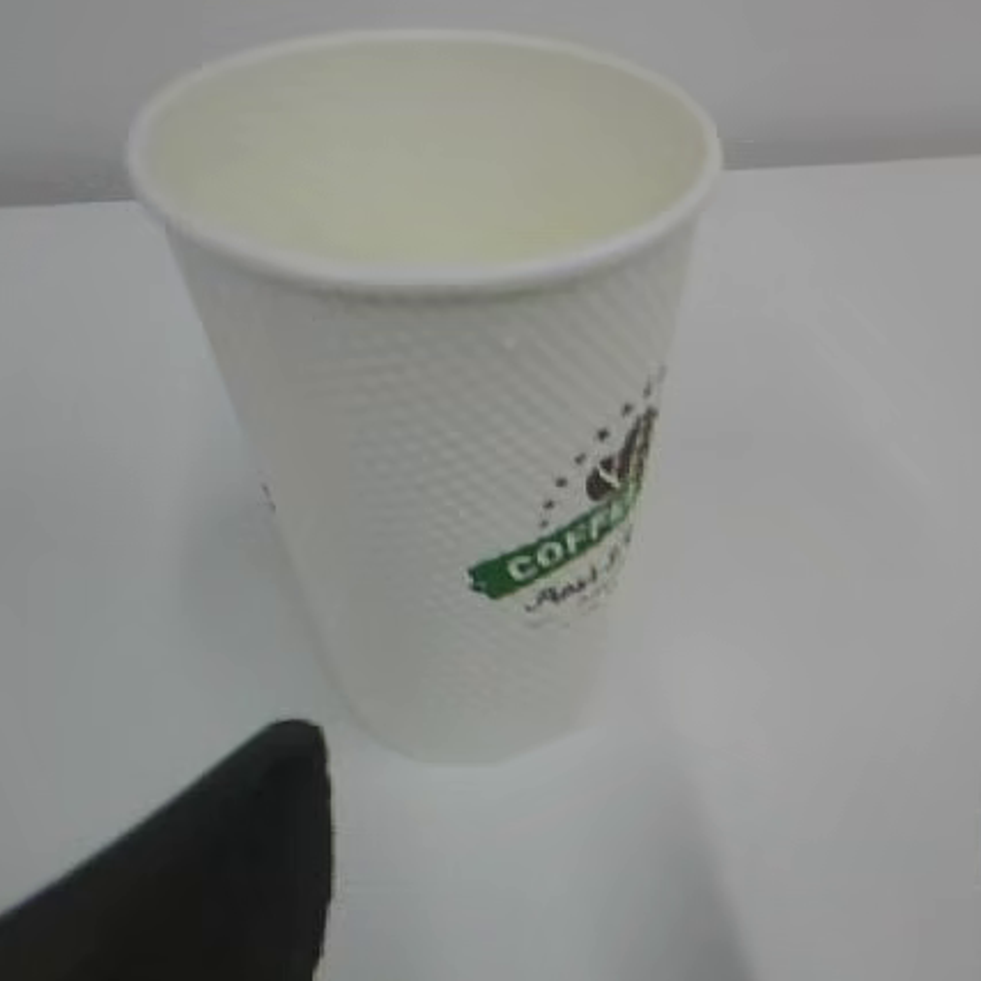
Query: The paper cup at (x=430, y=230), left of the hand or right of it? Reply in plain English.
Result: Left, no doubt.
Query: If we only count the gripper's forward direction, how far is the paper cup from the fingertips? (in cm) Roughly is fine. Reply in plain English.
Result: About 12 cm.
